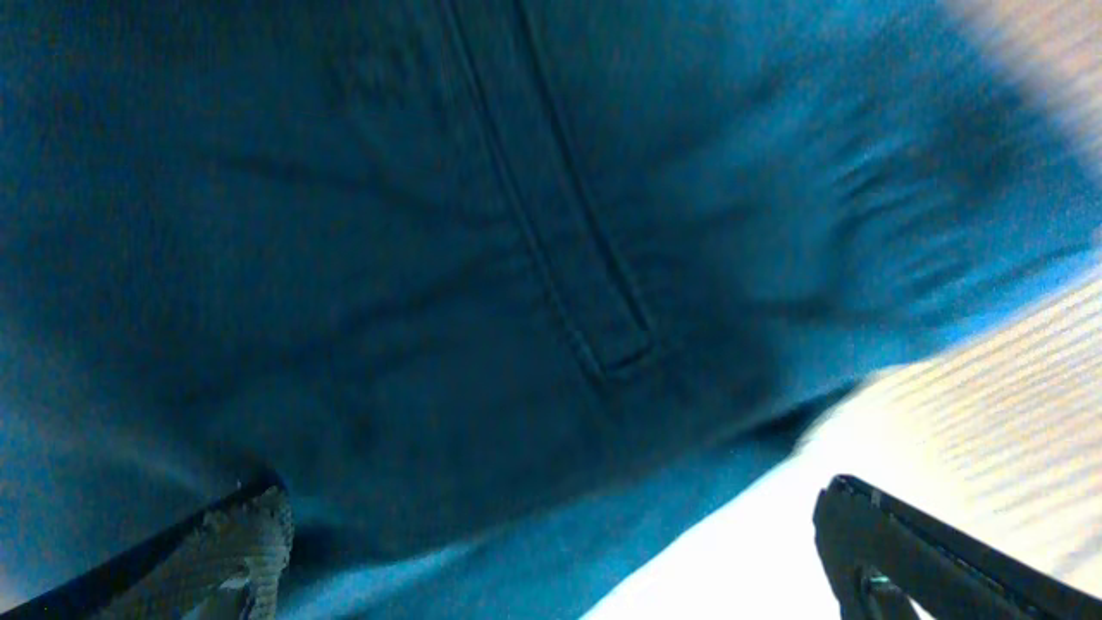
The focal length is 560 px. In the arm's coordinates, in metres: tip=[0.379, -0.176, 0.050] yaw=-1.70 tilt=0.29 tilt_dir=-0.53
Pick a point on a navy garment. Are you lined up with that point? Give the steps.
Navy garment: pixel (450, 250)
Where the gripper would land: (525, 388)
Error right in the image ~ -0.020 m
Error up in the image ~ 0.039 m
Image right, in the arm's axes = (cos(yaw), sin(yaw)) = (cos(-1.70), sin(-1.70)) = (-0.129, -0.992)
Image up, in the arm's axes = (-sin(yaw), cos(yaw)) = (0.992, -0.129)
Move = error right * image right + error up * image up = -0.020 * (-0.129, -0.992) + 0.039 * (0.992, -0.129) = (0.041, 0.015) m
Target = tip + move = (0.379, -0.176) + (0.041, 0.015) = (0.420, -0.161) m
Length of the move = sqrt(0.041**2 + 0.015**2) = 0.044 m
Lined up (within 0.02 m)? 0.044 >= 0.02, so no
